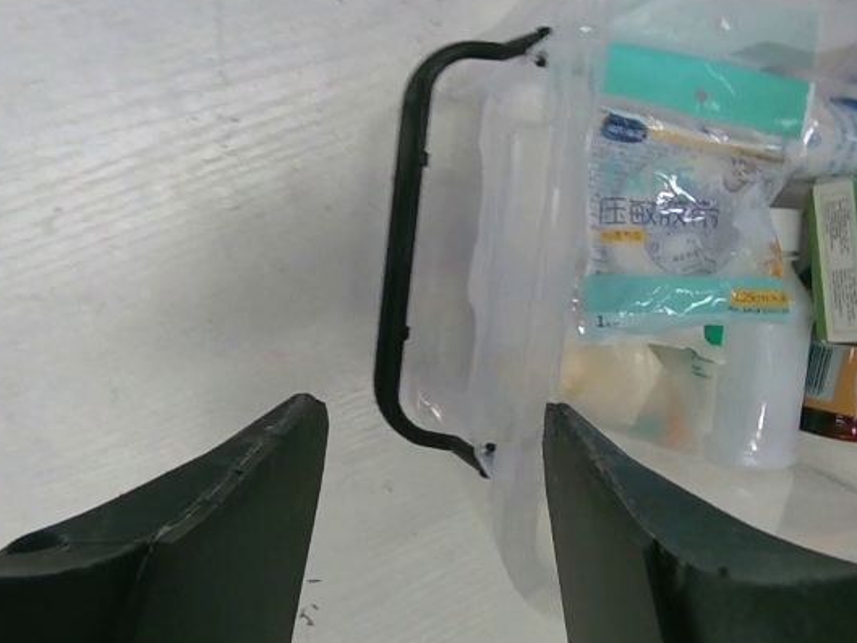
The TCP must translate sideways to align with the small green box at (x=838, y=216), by 0.14 m right.
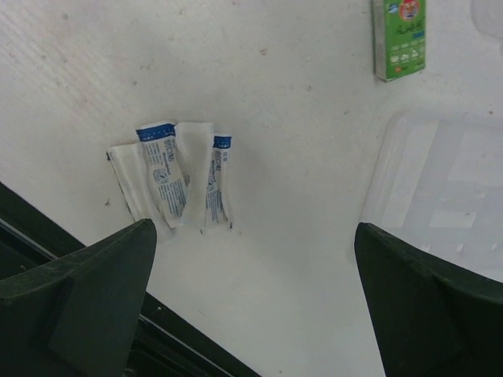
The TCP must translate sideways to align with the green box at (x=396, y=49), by 0.10 m right.
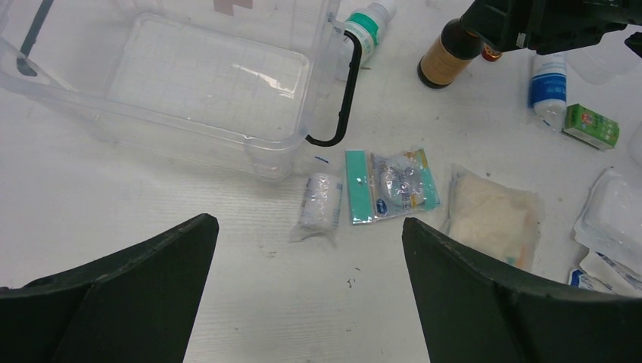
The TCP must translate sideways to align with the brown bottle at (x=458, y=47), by 0.14 m right.
